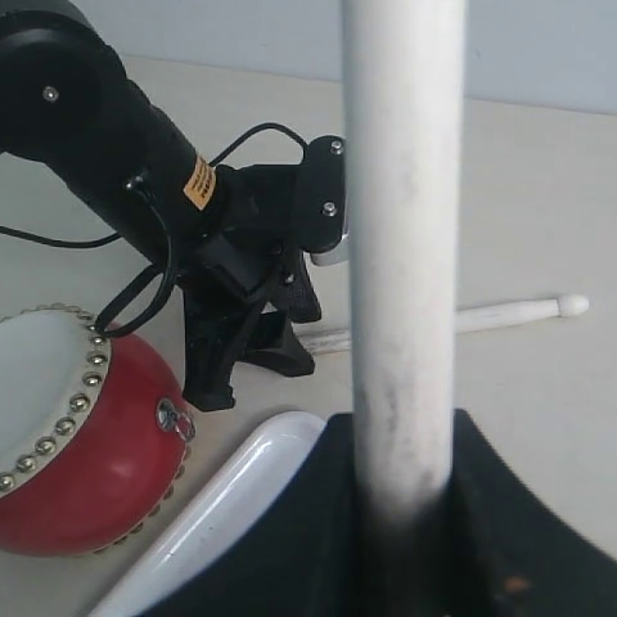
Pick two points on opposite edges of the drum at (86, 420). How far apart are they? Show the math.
Physical size ≈ 13.4 cm
Edges: (86, 312), (86, 552)
Size in the image = 552 - 312 = 240 px
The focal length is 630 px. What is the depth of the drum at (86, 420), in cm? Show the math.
Distance from the camera = focal length × physical size / size in the image = 630 × 13.4 / 240 = 35.2 cm
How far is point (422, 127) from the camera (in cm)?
6.9
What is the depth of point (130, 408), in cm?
34.6
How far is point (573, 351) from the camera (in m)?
0.381
